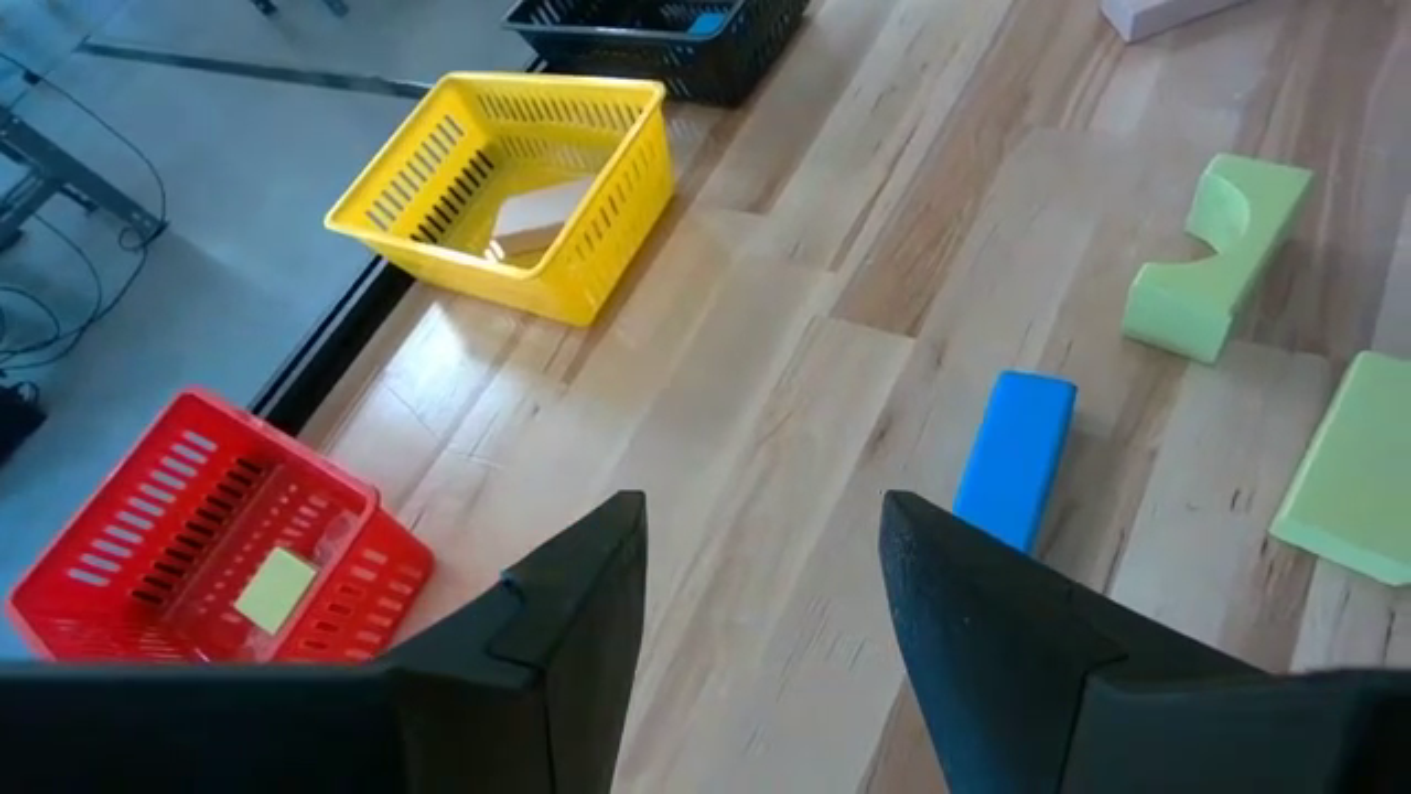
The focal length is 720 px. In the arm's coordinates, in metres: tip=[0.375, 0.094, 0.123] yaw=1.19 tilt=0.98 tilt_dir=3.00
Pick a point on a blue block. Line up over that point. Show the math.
Blue block: pixel (1010, 466)
Going straight down, the gripper lands at: (896, 700)
Error right in the picture: about 0.046 m
Error up in the picture: about 0.063 m
Picture right, in the arm's axes = (cos(yaw), sin(yaw)) = (cos(1.19), sin(1.19)) = (0.372, 0.928)
Picture up, in the arm's axes = (-sin(yaw), cos(yaw)) = (-0.928, 0.372)
Move = error right * picture right + error up * picture up = 0.046 * (0.372, 0.928) + 0.063 * (-0.928, 0.372) = (-0.041, 0.066) m
New position = tip + move = (0.375, 0.094) + (-0.041, 0.066) = (0.334, 0.160) m
Length of the move = sqrt((-0.041)^2 + 0.066^2) = 0.078 m
Lined up already (within 0.02 m)? 0.078 >= 0.02, so no
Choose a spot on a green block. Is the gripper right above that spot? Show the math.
Green block: pixel (1187, 296)
Going straight down, the gripper lands at: (896, 700)
Error right in the picture: about 0.108 m
Error up in the picture: about 0.104 m
Picture right, in the arm's axes = (cos(yaw), sin(yaw)) = (cos(1.19), sin(1.19)) = (0.372, 0.928)
Picture up, in the arm's axes = (-sin(yaw), cos(yaw)) = (-0.928, 0.372)
Move = error right * picture right + error up * picture up = 0.108 * (0.372, 0.928) + 0.104 * (-0.928, 0.372) = (-0.056, 0.139) m
New position = tip + move = (0.375, 0.094) + (-0.056, 0.139) = (0.319, 0.233) m
Length of the move = sqrt((-0.056)^2 + 0.139^2) = 0.150 m
Lined up (within 0.02 m)? 0.150 >= 0.02, so no
